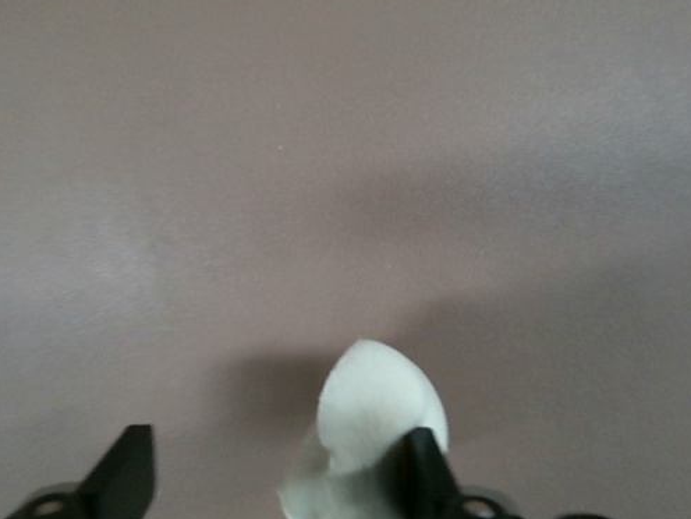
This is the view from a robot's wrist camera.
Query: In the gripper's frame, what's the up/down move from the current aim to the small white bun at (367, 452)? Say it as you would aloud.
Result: up by one centimetre
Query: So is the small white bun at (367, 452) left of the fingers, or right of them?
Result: right
